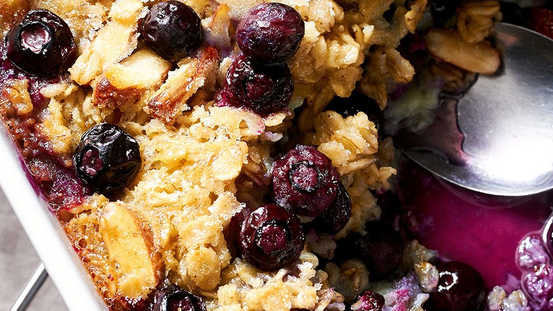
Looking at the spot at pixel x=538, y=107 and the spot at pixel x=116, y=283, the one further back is the spot at pixel x=538, y=107.
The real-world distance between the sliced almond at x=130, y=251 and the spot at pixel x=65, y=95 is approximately 3.7cm.
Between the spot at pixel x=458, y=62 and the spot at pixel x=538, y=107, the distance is 2.3cm.
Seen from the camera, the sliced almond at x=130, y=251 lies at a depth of 22.0cm.
